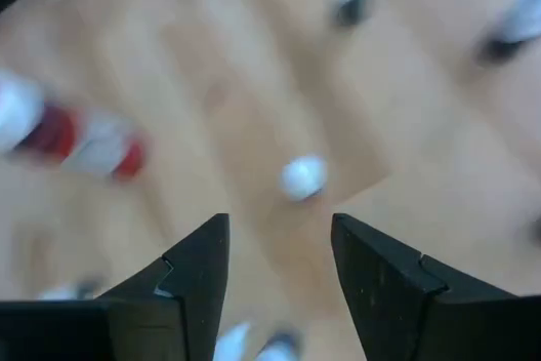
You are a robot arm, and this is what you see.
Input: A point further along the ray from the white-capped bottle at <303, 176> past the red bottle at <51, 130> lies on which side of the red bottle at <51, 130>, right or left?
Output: left
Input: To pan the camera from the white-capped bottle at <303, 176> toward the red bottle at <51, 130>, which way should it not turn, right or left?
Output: right
